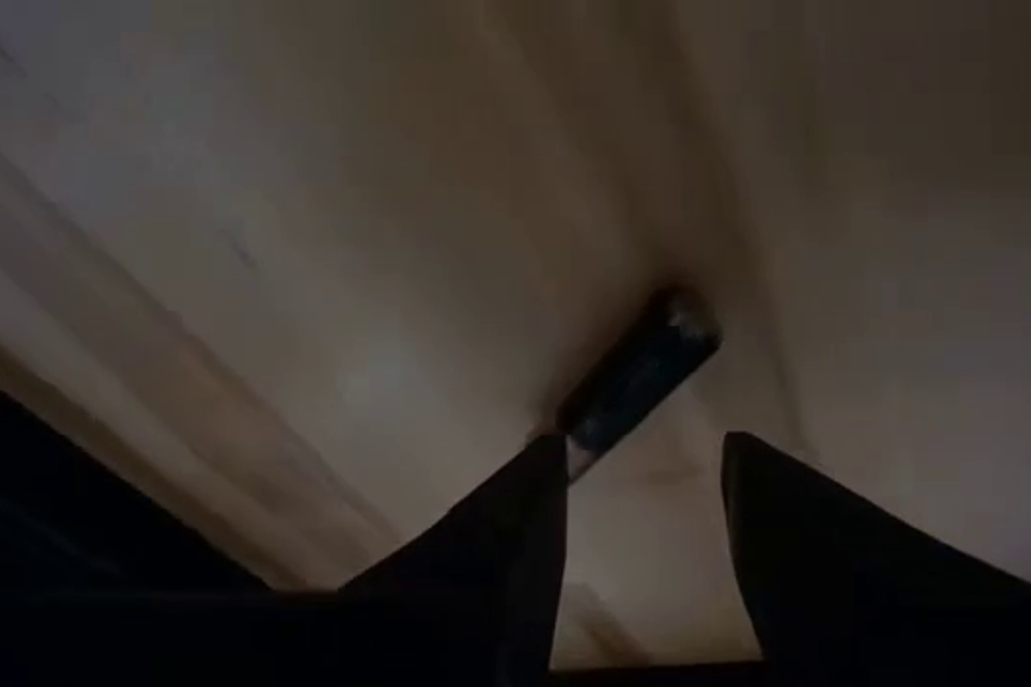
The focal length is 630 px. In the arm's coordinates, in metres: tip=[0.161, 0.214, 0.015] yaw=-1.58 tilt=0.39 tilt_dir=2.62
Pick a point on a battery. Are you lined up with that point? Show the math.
Battery: at (635, 379)
Where the gripper would land: (656, 422)
Gap right in the image ≈ -0.003 m
Gap up in the image ≈ 0.012 m
Image right, in the arm's axes = (cos(yaw), sin(yaw)) = (cos(-1.58), sin(-1.58)) = (-0.009, -1.000)
Image up, in the arm's axes = (-sin(yaw), cos(yaw)) = (1.000, -0.009)
Move = gap right × image right + gap up × image up = -0.003 × (-0.009, -1.000) + 0.012 × (1.000, -0.009) = (0.012, 0.003) m
Goal = tip + move = (0.161, 0.214) + (0.012, 0.003) = (0.173, 0.217) m
Distance to move = √(0.012² + 0.003²) = 0.012 m
Lined up (within 0.02 m)? 0.012 < 0.02, so yes
